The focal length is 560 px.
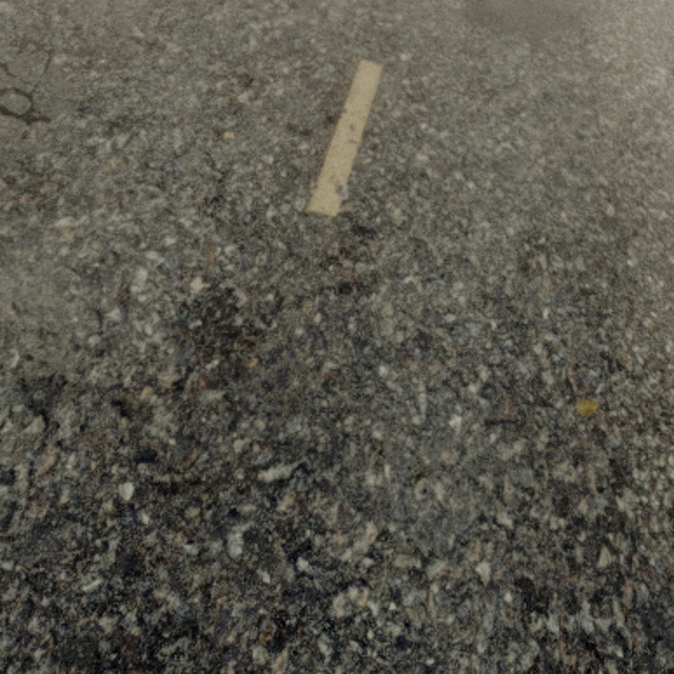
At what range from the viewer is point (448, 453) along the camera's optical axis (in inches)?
112

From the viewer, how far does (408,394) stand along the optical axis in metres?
2.94

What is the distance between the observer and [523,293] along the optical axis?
3.30 m

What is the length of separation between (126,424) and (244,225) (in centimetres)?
121

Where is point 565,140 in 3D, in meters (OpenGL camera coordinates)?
(1.76, 1.52, -3.95)

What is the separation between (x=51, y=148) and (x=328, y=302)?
72.2 inches

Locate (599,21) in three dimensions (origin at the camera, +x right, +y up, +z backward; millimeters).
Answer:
(2543, 3044, -4764)

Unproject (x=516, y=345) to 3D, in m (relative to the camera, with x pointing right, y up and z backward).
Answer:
(1.04, -0.04, -3.15)

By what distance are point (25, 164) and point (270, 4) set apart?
7.17 feet

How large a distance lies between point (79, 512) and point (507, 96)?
382 centimetres

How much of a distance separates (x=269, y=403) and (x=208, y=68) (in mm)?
2393

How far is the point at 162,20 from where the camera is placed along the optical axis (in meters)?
3.88

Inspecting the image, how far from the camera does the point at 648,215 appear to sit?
378 centimetres

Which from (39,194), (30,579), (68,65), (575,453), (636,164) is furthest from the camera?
(636,164)

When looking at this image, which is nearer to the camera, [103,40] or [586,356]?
[586,356]

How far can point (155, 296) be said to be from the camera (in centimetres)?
299

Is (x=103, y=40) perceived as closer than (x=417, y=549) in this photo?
No

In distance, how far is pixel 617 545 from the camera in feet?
9.11

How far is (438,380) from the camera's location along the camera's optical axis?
299 cm

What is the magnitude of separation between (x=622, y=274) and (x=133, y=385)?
9.83 ft

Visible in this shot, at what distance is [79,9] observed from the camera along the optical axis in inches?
151

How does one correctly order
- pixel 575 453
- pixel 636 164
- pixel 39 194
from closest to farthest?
1. pixel 575 453
2. pixel 39 194
3. pixel 636 164
